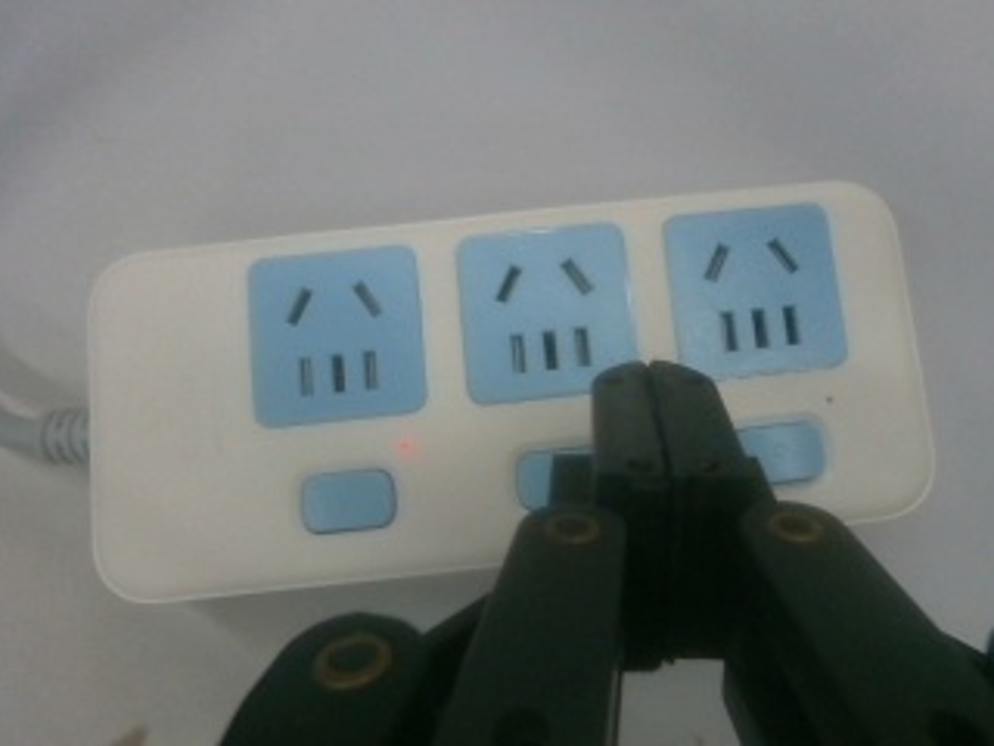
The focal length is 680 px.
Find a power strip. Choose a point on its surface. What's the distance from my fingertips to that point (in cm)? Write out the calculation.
Where the fingertips would meet: at (639, 412), depth ~ 11.2 cm
Power strip: at (343, 377), depth ~ 13.2 cm
Ahead = object depth - fingertip depth = 13.2 - 11.2 = 2.0 cm
Right of the fingertips ~ -5.6 cm
Down from the fingertips ~ -0.6 cm
Total distance = sqrt(ahead**2 + right**2 + down**2) = sqrt(2.0**2 + (-5.6)**2 + (-0.6)**2) = 6.0 cm
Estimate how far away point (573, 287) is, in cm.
13.5
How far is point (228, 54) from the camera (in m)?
0.17
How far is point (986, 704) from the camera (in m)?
0.05
